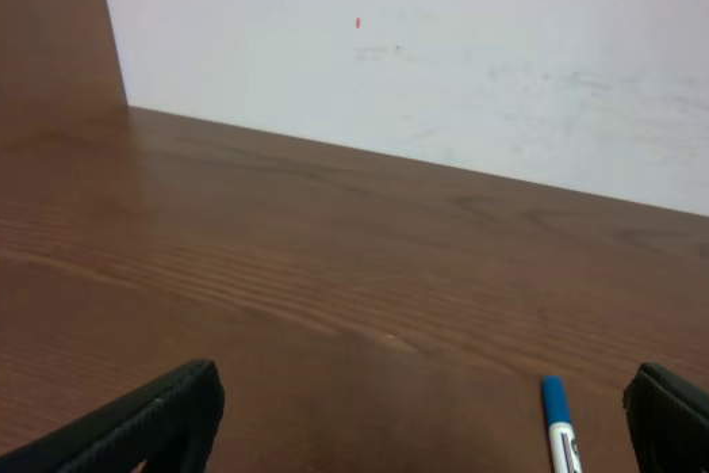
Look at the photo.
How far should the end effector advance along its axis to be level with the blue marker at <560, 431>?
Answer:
113 mm.
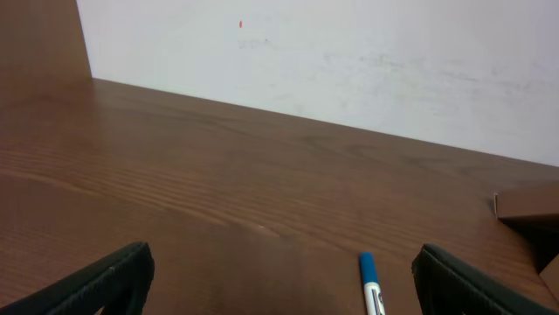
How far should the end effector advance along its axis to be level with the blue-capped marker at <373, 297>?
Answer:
104 mm.
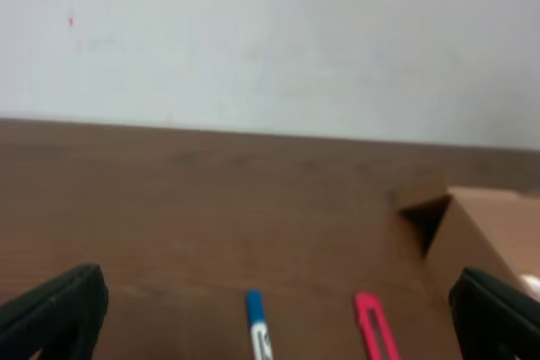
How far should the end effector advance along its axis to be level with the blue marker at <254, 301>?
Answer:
184 mm.
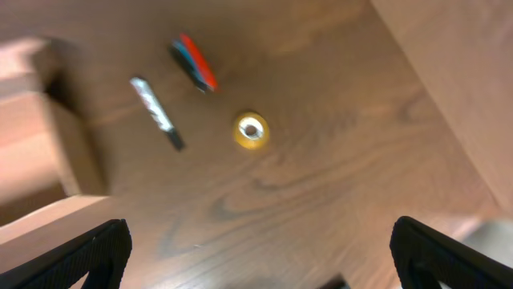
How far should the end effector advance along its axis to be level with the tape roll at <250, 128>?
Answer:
336 mm.
